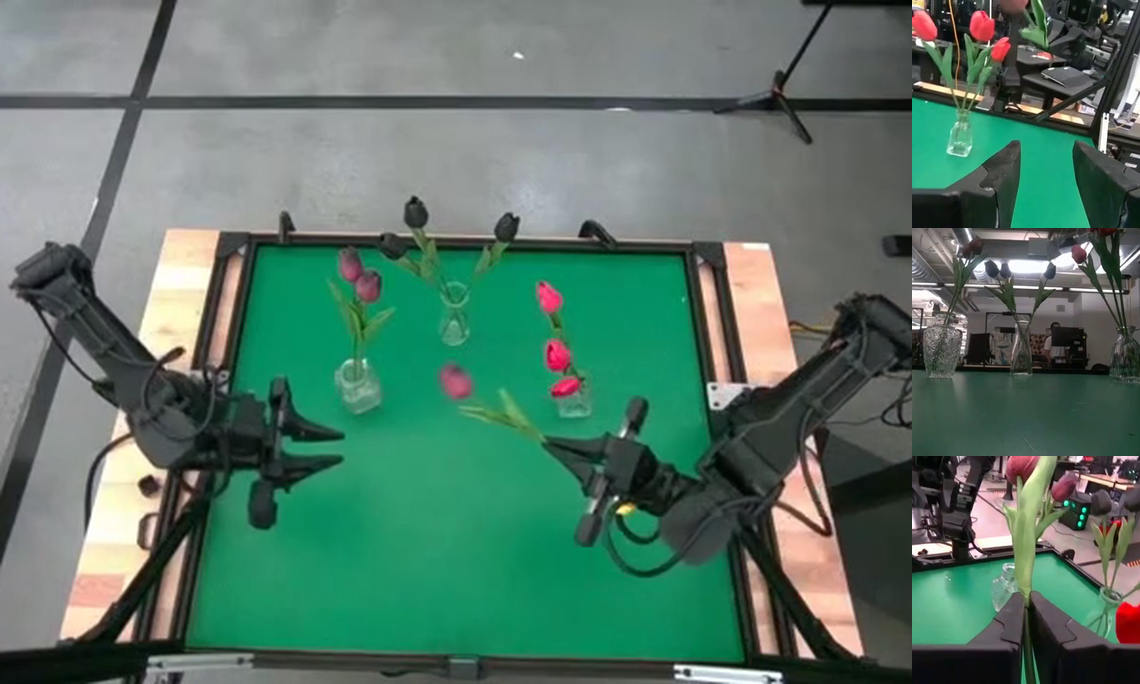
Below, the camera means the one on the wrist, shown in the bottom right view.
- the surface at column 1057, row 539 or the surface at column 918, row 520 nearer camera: the surface at column 918, row 520
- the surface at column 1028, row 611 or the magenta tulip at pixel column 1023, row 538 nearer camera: the surface at column 1028, row 611
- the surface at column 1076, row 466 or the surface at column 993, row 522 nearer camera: the surface at column 993, row 522
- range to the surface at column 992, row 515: 3.53 m
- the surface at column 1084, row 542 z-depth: 3.17 m
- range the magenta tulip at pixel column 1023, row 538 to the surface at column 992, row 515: 3.58 m
